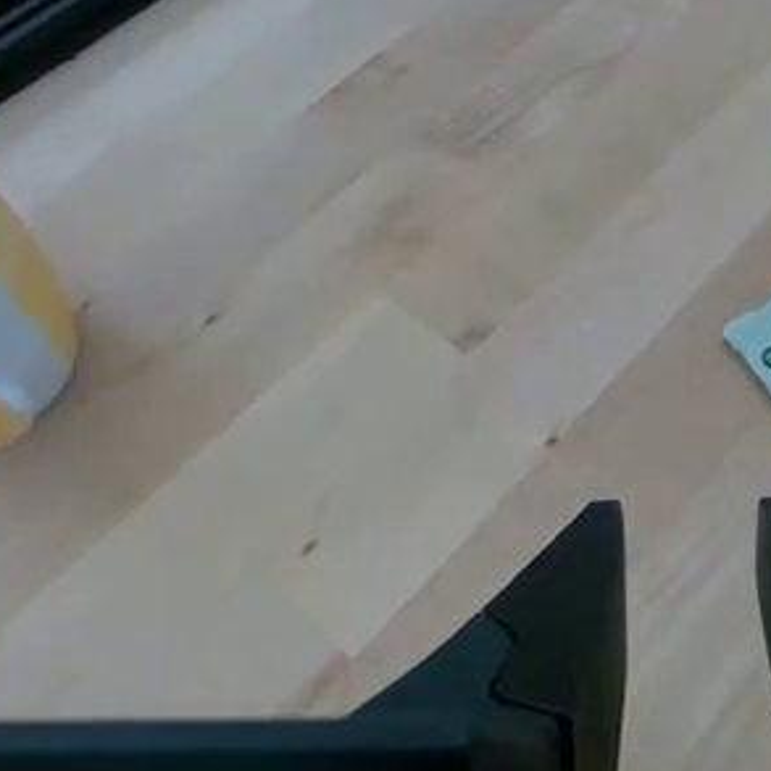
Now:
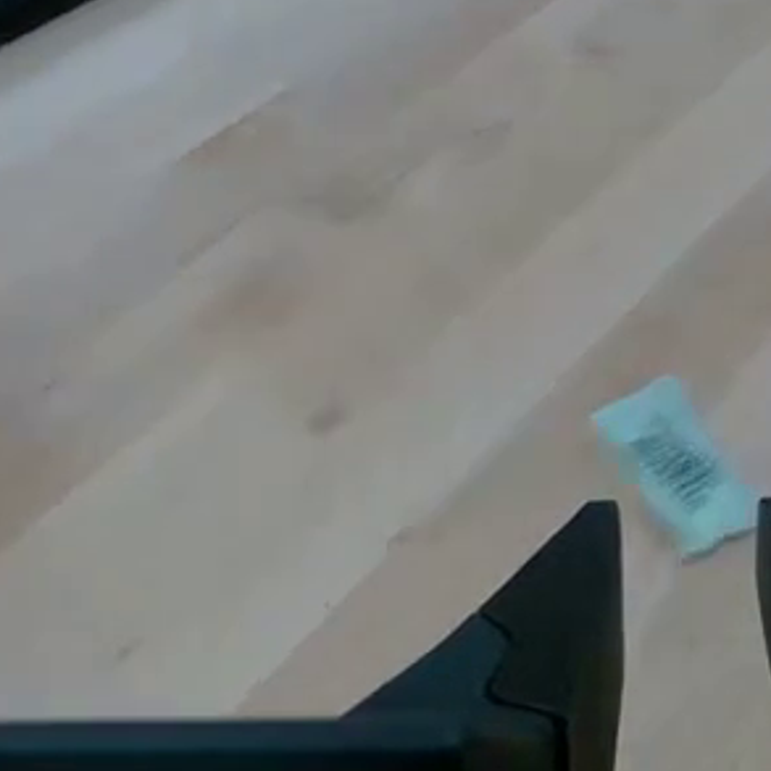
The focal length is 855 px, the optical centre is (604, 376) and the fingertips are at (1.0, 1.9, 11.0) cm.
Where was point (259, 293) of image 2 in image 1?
[396, 226]
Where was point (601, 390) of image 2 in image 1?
[732, 304]
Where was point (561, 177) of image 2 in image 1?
[678, 104]
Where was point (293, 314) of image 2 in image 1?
[429, 245]
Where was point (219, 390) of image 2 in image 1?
[366, 318]
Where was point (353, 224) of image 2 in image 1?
[480, 159]
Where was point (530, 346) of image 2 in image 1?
[659, 264]
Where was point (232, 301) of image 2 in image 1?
[372, 234]
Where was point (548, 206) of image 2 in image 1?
[667, 132]
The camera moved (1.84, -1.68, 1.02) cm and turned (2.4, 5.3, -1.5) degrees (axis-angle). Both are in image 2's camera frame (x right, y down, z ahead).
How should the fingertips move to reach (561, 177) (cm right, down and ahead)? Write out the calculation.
Same point in image 1: (678, 104)
Lens distortion: small
Corrected for the turn = (678, 104) rotated by (-2.4, -5.3, 1.5) degrees = (605, 145)
Parallax in x = 605 - 561 = 44 px
Pixels from centre = 605 - 604 = 1 px
Depth = (focal length × move right - pixels from centre × move ahead) / parallax = (855 × 1.84 - 1 × 1.02) / 44 = (1573.2 - 1.02) / 44 = 1572.18 / 44 = 35.7 cm
Right of the camera = (x - centre x) × depth / focal length = (561 - 604) × 35.7 / 855 = -1.8 cm
Down from the camera = (y - centre y) × depth / focal length = (177 - 376) × 35.7 / 855 = -8.3 cm
From the fingertips = (right, down, depth) - fingertips = (-1.8, -8.3, 35.7) - (1.0, 1.9, 11.0) = (-2.8, -10.2, 24.7) cm
Between the fingers? no
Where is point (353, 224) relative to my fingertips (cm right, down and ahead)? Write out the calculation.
Same point in image 1: (480, 159)
Lens distortion: small
Corrected for the turn = (480, 159) rotated by (-2.4, -5.3, 1.5) degrees = (405, 189)
Parallax in x = 405 - 353 = 52 px
Pixels from centre = 405 - 604 = -199 px
Depth = (focal length × move right - pixels from centre × move ahead) / parallax = (855 × 1.84 - (-199) × 1.02) / 52 = (1573.2 - (-202.98)) / 52 = 1776.18 / 52 = 34.2 cm
Right of the camera = (x - centre x) × depth / focal length = (353 - 604) × 34.2 / 855 = -10.0 cm
Down from the camera = (y - centre y) × depth / focal length = (224 - 376) × 34.2 / 855 = -6.1 cm
From the fingertips = (right, down, depth) - fingertips = (-10.0, -6.1, 34.2) - (1.0, 1.9, 11.0) = (-11.0, -8.0, 23.2) cm
Between the fingers? no
